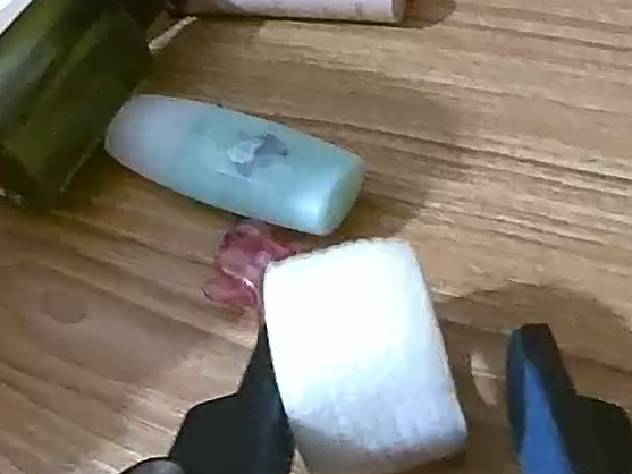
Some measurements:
Side to side, the width of the white roll is about 2.6 centimeters.
Measured from the camera, the white roll is 10.0 centimeters away.
The true length of the white roll, not its pixel size, is 3.7 centimeters.
